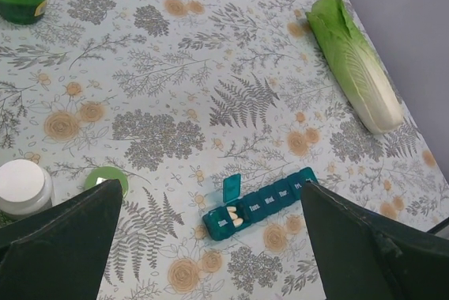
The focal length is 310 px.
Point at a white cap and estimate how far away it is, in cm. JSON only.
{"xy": [19, 180], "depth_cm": 26.5}
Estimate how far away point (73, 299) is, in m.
0.101
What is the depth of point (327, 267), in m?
0.116
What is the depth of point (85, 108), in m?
0.402
